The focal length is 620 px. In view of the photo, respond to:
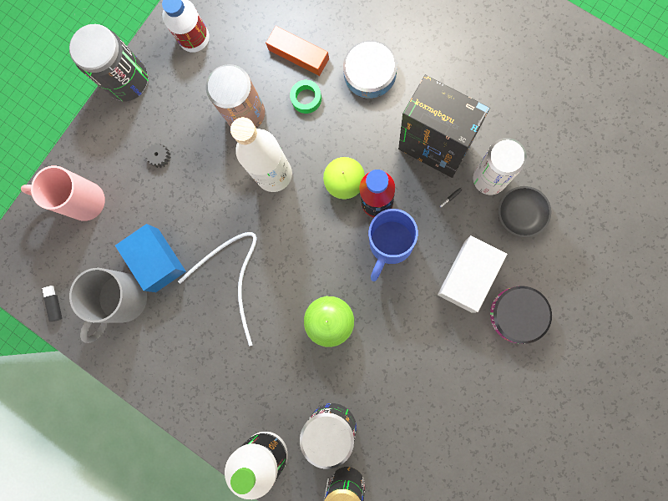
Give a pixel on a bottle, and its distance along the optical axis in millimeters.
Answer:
(185, 24), 946 millimeters

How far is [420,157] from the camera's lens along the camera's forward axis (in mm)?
957

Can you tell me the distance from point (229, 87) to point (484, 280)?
462mm

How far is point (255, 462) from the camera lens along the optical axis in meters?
0.811

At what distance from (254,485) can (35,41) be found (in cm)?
149.0

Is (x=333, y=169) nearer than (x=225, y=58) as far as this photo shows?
Yes

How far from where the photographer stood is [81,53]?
900 millimetres

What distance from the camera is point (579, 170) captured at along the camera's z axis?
3.143ft

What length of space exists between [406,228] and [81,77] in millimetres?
1195

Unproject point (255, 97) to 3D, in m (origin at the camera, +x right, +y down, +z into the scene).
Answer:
(-0.117, -0.230, 0.926)

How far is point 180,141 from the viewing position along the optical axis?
3.312ft

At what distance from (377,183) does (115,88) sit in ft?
1.486

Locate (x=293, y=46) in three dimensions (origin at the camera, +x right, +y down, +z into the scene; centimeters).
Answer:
(-6.5, -32.7, 98.5)

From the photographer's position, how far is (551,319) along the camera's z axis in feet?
2.966

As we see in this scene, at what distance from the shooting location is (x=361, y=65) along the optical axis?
38.05 inches

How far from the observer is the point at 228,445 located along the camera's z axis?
0.947 metres

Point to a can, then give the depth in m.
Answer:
(328,436), 0.831 m

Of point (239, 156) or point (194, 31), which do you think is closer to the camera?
point (239, 156)

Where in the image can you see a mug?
[58, 190]
